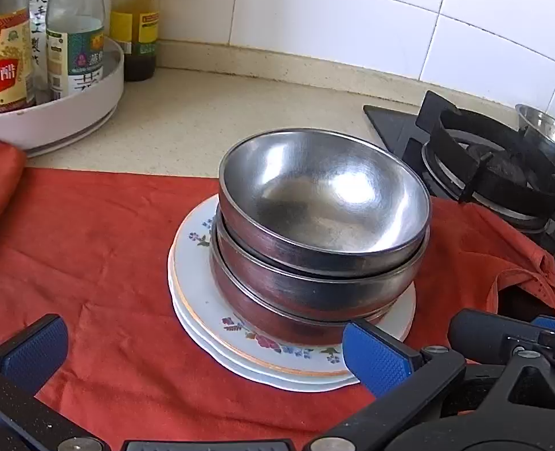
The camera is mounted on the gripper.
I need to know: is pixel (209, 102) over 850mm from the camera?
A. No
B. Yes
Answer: A.
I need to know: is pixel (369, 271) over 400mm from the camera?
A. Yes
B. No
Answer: B.
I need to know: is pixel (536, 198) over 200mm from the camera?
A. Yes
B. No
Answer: A.
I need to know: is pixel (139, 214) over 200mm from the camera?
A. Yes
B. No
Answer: A.
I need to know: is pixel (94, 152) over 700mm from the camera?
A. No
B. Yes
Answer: A.
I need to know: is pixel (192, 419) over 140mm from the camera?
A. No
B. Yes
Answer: B.
